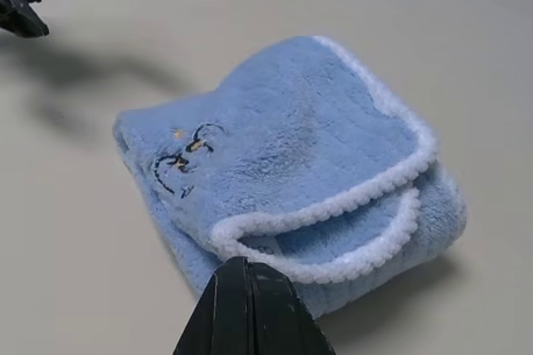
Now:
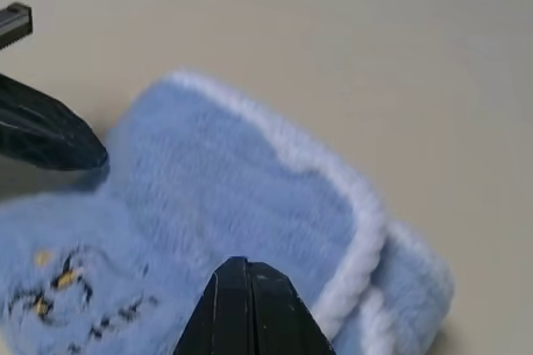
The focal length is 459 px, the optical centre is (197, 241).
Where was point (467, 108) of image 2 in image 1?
out of view
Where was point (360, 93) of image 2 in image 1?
[442, 95]
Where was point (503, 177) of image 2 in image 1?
out of view
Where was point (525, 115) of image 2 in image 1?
out of view
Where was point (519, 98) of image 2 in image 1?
out of view
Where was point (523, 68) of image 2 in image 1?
out of view
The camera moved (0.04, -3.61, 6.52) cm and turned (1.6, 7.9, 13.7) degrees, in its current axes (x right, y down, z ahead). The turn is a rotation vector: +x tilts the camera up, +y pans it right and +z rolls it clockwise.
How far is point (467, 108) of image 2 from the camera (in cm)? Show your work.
In image 1: out of view, so can't triangulate
Estimated depth ~ 25.8 cm
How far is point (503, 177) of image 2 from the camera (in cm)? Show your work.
In image 1: out of view, so can't triangulate
Estimated depth ~ 21.3 cm
